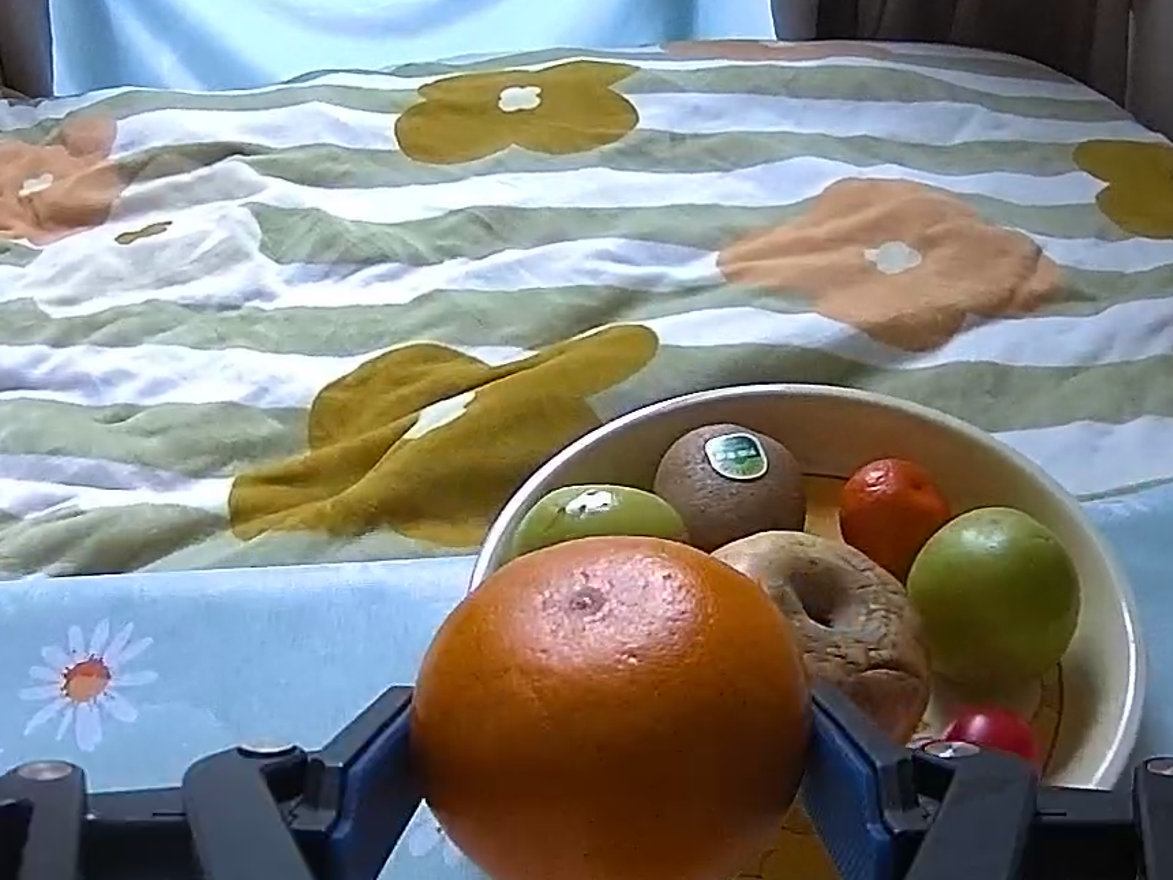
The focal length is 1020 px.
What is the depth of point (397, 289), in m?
0.844
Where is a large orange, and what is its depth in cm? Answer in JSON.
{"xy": [615, 697], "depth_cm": 11.6}
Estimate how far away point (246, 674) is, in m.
0.317
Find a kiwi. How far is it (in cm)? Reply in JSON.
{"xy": [730, 482], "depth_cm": 31.6}
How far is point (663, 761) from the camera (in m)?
0.114
